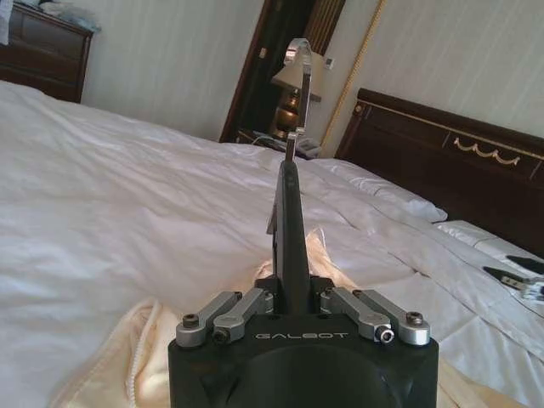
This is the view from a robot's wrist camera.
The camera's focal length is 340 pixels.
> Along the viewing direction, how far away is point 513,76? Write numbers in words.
One hundred eighty centimetres
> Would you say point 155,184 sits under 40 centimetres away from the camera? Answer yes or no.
No
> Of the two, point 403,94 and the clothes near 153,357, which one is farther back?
Point 403,94
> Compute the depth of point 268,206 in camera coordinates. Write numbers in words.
One hundred five centimetres
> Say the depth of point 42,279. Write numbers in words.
Forty-two centimetres
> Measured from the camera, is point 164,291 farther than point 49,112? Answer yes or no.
No
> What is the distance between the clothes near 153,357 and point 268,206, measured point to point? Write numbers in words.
Seventy-four centimetres
